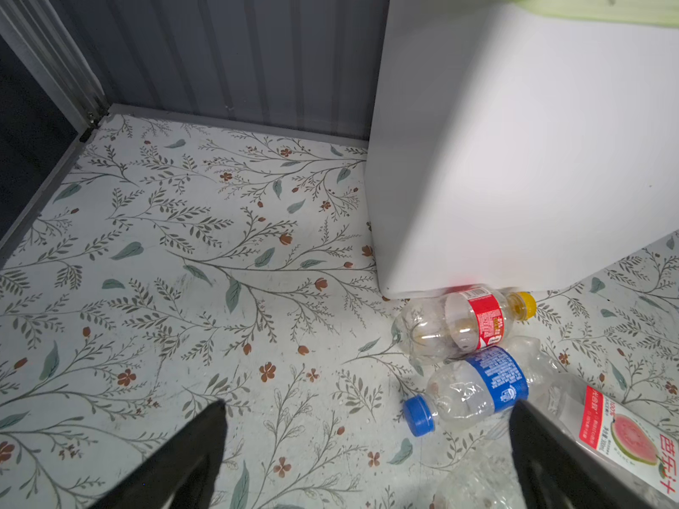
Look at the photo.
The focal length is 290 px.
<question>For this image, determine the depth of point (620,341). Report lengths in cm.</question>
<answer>Point (620,341) sits about 33.6 cm away.</answer>
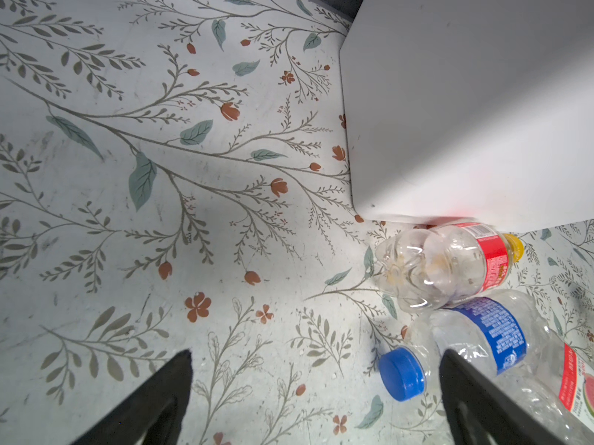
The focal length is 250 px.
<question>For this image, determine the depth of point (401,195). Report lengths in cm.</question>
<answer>Point (401,195) sits about 18.0 cm away.</answer>
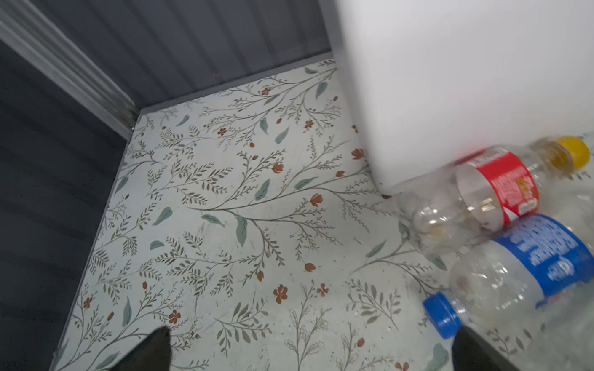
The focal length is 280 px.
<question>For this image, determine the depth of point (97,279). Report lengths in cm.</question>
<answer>Point (97,279) sits about 39.1 cm away.</answer>
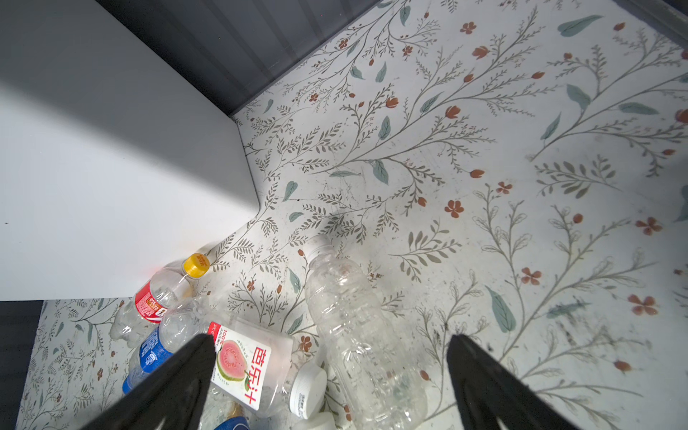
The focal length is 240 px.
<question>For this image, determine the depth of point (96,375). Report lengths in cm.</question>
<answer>Point (96,375) sits about 41.6 cm away.</answer>
